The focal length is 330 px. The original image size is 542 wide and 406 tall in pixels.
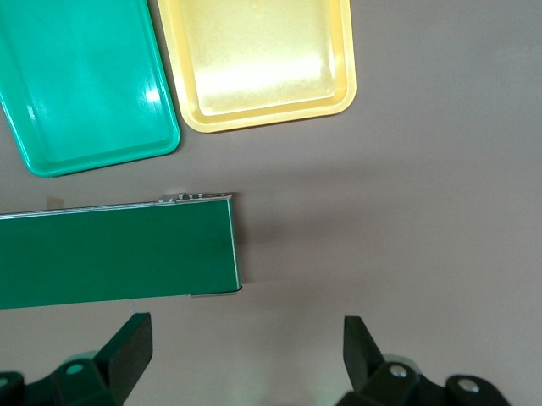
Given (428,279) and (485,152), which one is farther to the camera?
(428,279)

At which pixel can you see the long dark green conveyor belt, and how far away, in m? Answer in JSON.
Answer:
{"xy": [118, 253], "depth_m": 0.499}

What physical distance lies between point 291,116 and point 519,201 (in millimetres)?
421

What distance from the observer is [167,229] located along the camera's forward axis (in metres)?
0.492

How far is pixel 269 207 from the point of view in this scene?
21.97 inches

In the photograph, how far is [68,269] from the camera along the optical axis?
0.505m

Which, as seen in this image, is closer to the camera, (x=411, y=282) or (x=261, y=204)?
(x=261, y=204)

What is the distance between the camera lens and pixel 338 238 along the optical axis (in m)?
0.573

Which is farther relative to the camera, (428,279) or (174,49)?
(428,279)

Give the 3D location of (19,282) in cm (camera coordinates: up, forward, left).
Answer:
(-12.4, 51.0, 39.8)

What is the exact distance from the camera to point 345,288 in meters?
0.598

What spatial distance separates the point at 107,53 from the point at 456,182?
59.7cm

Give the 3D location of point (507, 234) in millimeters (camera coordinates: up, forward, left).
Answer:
(-54, 574, -415)

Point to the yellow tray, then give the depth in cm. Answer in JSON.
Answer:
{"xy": [262, 60], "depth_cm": 49.8}

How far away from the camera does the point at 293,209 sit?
22.01 inches

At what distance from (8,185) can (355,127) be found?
0.585 meters

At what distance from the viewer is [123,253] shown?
499 millimetres

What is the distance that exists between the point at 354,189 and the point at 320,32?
0.249 metres

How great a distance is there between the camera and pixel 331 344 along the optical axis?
2.060 feet
